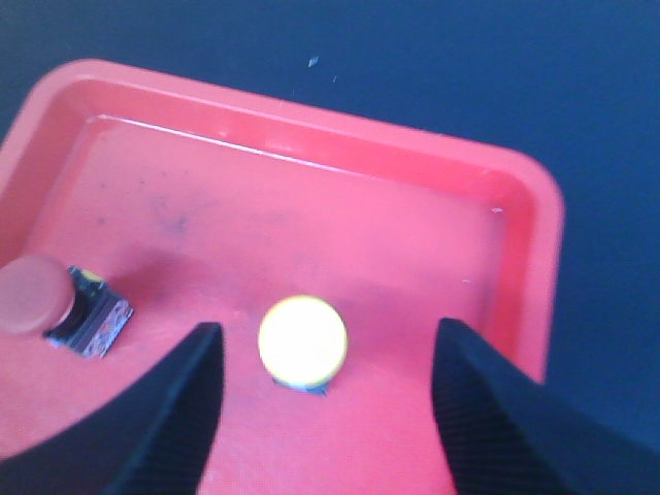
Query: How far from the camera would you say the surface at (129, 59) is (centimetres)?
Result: 37.8 centimetres
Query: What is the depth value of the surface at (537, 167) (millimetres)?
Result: 309 millimetres
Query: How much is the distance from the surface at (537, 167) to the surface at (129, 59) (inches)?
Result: 11.6 inches
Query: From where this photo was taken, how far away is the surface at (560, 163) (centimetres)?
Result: 34.6 centimetres
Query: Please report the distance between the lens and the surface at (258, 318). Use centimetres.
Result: 30.8 centimetres
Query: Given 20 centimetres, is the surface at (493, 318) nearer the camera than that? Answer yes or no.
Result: no
